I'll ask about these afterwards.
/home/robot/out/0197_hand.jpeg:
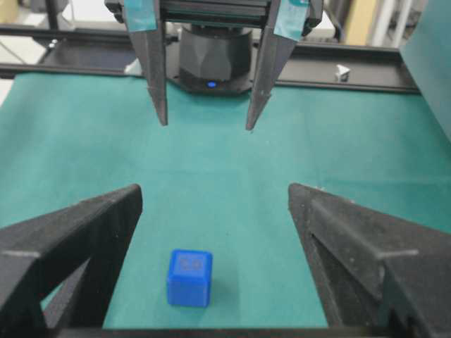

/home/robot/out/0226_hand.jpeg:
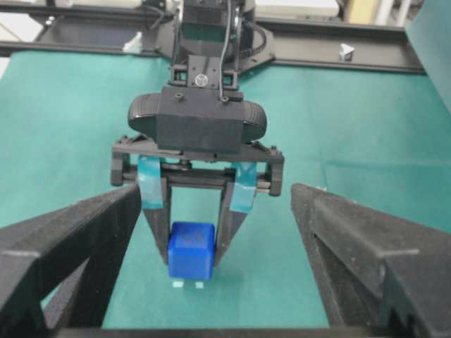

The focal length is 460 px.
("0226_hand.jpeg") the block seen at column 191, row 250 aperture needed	3.6 centimetres
